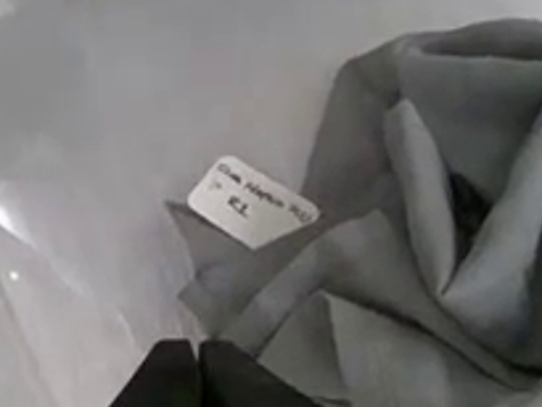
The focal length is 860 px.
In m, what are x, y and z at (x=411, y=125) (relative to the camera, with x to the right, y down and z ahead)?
(0.051, -0.029, 0.341)

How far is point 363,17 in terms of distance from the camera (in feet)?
1.405

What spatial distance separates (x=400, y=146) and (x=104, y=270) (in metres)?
0.138

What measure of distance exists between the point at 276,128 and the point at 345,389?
0.441 ft

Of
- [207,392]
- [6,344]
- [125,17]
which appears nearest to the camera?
[207,392]

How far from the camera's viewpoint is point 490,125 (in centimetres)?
34.9

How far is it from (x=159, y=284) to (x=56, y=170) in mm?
77

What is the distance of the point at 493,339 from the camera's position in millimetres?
309

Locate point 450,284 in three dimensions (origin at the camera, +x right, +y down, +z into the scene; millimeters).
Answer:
(57, 27, 296)

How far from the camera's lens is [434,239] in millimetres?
310

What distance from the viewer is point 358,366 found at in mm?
299

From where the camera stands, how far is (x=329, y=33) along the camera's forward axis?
1.393ft

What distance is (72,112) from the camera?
41.0cm

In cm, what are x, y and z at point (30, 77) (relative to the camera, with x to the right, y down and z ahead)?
(-12.1, -6.3, 41.8)

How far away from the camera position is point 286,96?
16.17 inches

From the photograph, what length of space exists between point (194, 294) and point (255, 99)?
4.23 inches

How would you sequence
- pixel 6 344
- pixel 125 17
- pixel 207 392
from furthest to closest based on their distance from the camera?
pixel 125 17
pixel 6 344
pixel 207 392

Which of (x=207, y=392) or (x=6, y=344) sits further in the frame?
(x=6, y=344)

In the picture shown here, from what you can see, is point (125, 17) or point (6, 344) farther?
point (125, 17)

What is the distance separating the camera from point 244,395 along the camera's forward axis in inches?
3.41

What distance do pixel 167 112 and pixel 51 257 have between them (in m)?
0.090

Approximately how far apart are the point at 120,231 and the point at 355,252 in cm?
11.5
